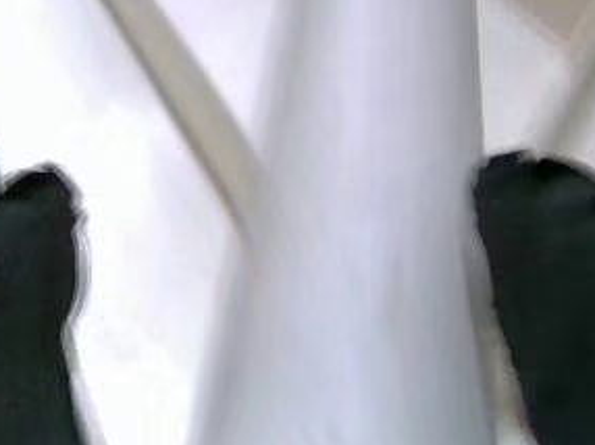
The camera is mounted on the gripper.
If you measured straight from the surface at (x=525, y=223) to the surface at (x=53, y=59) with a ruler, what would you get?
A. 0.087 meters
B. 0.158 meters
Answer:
B
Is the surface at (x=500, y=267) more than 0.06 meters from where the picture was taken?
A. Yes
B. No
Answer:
A
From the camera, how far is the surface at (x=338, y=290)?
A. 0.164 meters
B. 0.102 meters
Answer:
B
